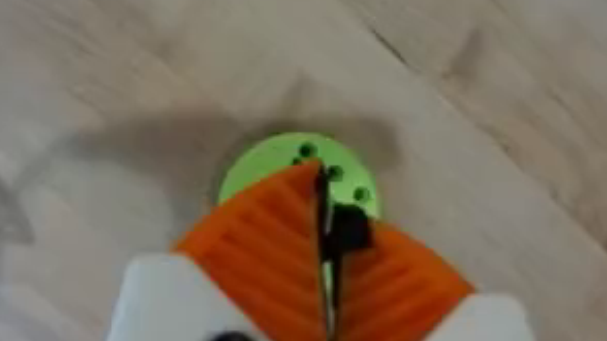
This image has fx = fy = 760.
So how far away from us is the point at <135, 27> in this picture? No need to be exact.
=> About 0.40 metres
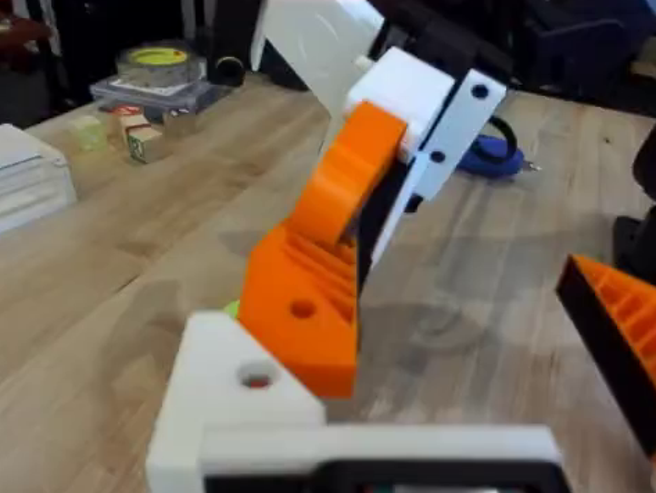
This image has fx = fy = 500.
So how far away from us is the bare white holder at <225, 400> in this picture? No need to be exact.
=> About 0.13 metres
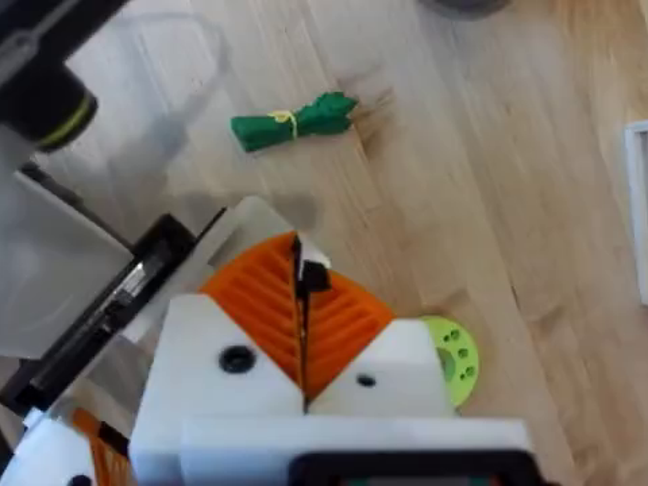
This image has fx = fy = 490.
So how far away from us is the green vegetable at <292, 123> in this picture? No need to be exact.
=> About 0.39 metres
